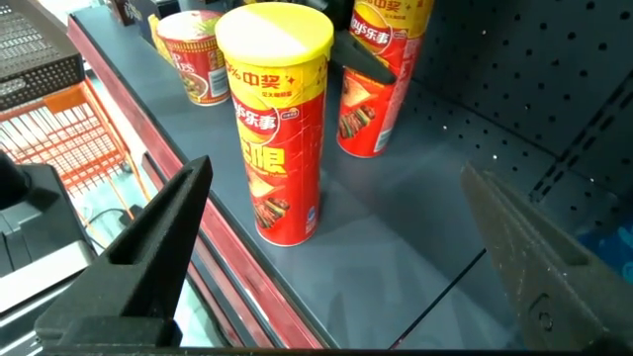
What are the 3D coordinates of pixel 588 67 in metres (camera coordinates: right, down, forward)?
(0.251, -0.101, 0.294)

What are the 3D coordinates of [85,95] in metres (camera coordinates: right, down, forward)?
(-0.571, -0.204, 0.800)

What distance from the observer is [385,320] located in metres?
0.30

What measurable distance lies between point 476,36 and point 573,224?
0.784 feet

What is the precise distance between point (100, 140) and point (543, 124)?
121.6 centimetres

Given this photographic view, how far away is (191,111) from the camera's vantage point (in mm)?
475

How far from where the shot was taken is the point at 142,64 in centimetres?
55.6

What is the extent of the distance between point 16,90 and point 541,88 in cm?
95.5

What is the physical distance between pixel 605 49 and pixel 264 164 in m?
0.31

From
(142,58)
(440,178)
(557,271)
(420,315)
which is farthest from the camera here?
(142,58)

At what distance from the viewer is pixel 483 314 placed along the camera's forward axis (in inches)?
11.67

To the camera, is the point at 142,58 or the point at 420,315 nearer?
the point at 420,315

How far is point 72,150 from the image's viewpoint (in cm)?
104.5

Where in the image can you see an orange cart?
(59, 129)

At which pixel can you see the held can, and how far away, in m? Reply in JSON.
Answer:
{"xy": [381, 99], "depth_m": 0.352}

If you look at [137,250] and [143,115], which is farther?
[143,115]

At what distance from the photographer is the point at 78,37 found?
2.202ft

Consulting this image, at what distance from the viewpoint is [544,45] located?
1.028 ft

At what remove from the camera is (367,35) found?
0.30 meters
